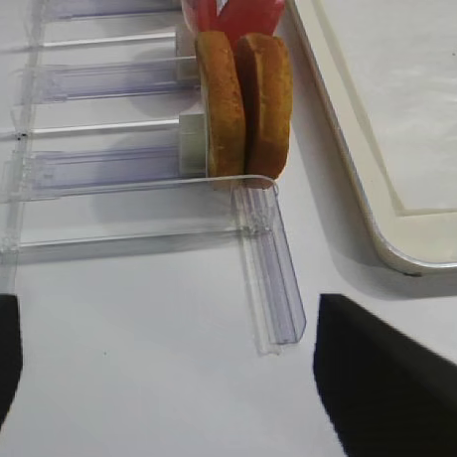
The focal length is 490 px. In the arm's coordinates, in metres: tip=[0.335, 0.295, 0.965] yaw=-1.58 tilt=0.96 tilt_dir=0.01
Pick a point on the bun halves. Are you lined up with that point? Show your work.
Bun halves: at (246, 105)
Going straight down, the gripper lands at: (175, 440)
Gap right in the image ≈ 0.045 m
Gap up in the image ≈ 0.164 m
Image right, in the arm's axes = (cos(yaw), sin(yaw)) = (cos(-1.58), sin(-1.58)) = (-0.009, -1.000)
Image up, in the arm's axes = (-sin(yaw), cos(yaw)) = (1.000, -0.009)
Move = gap right · image right + gap up · image up = 0.045 · (-0.009, -1.000) + 0.164 · (1.000, -0.009) = (0.164, -0.046) m
New position = tip + move = (0.335, 0.295) + (0.164, -0.046) = (0.499, 0.249) m
Distance to move = √(0.164² + (-0.046)²) = 0.170 m
Lined up (within 0.02 m)? 0.170 ≥ 0.02, so no
